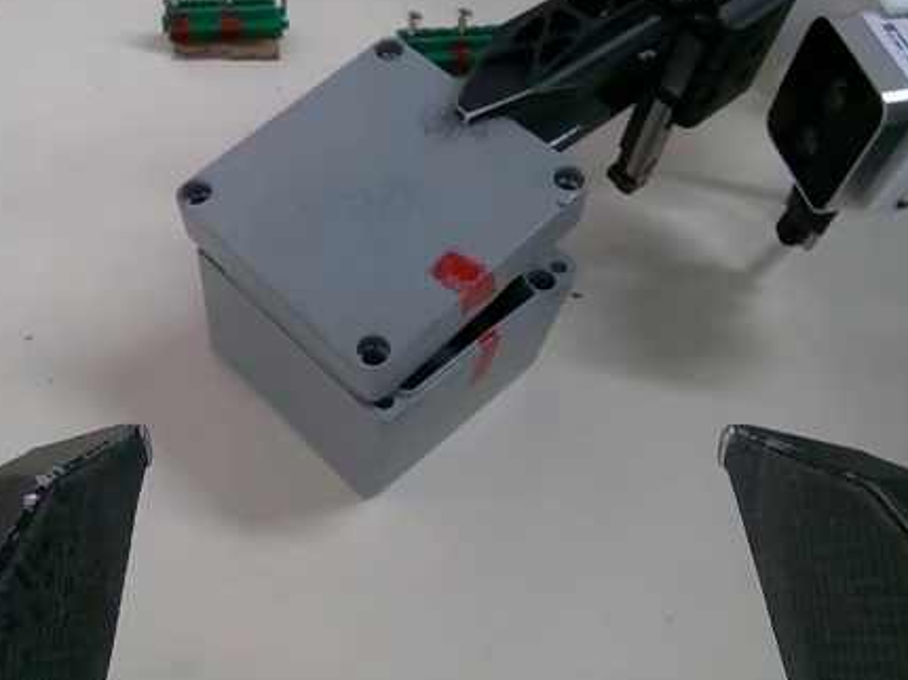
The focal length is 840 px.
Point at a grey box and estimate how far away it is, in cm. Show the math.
Position in the image: (364, 195)
Opposite edges: (265, 309), (478, 123)
Size in the image = sqrt((478 - 265)**2 + (309 - 123)**2) = 283 px
Physical size ~ 7.0 cm
Distance from the camera = focal length * physical size / size in the image = 840 * 7.0 / 283 = 20.8 cm
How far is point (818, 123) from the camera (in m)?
0.219
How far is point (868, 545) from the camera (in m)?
0.073
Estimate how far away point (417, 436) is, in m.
0.218
